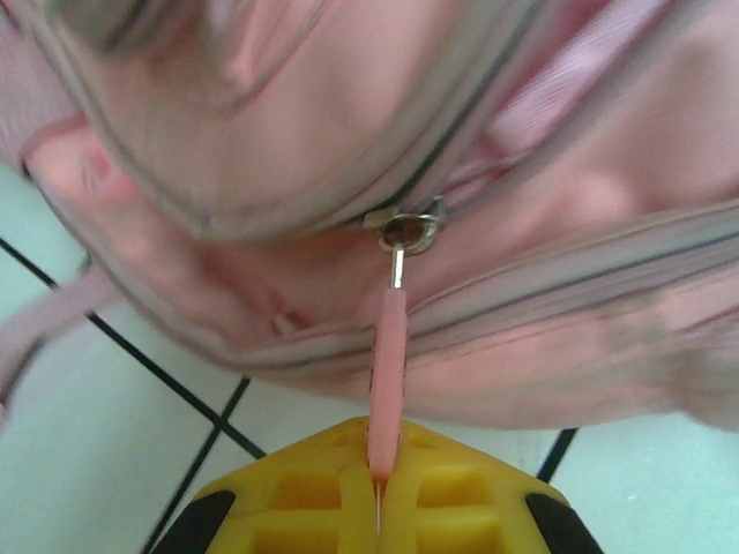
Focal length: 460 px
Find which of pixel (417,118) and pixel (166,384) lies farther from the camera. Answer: pixel (166,384)
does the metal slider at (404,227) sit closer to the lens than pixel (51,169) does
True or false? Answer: true
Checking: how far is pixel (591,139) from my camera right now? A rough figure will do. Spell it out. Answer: seventy-three millimetres
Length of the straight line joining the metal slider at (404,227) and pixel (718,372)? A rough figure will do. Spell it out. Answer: fifty-five millimetres
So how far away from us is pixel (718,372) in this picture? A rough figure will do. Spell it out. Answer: seventy-two millimetres
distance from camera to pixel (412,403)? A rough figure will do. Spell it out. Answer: ninety-one millimetres
